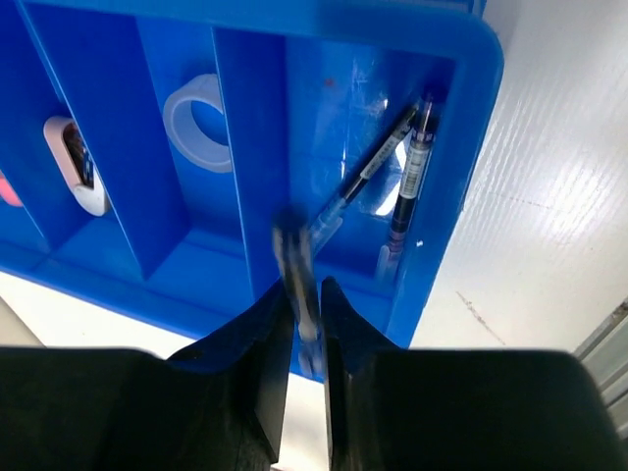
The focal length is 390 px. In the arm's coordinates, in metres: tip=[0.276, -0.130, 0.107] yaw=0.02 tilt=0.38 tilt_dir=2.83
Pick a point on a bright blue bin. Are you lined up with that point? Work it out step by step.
Bright blue bin: pixel (319, 76)
Spot straight below the gripper: (366, 172)
Offset right in the picture ≈ -0.029 m
Offset up in the picture ≈ 0.045 m
Picture right, in the arm's axes = (cos(yaw), sin(yaw)) = (cos(0.02), sin(0.02)) = (1.000, 0.020)
Picture up, in the arm's axes = (-sin(yaw), cos(yaw)) = (-0.020, 1.000)
Move = offset right × picture right + offset up × picture up = -0.029 × (1.000, 0.020) + 0.045 × (-0.020, 1.000) = (-0.030, 0.044) m
Goal = tip + move = (0.276, -0.130) + (-0.030, 0.044) = (0.246, -0.086) m
Distance to move = √((-0.030)² + 0.044²) = 0.053 m
Lined up (within 0.02 m)? 0.053 ≥ 0.02, so no
